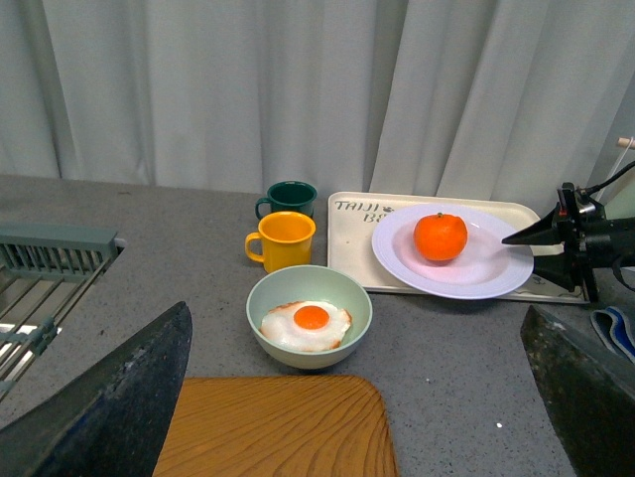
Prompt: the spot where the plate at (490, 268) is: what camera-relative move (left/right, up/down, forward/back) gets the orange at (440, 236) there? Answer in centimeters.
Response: 8.5 centimeters to the right, 4.8 centimeters down, 3.2 centimeters forward.

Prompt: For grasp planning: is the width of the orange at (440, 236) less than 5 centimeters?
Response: No.

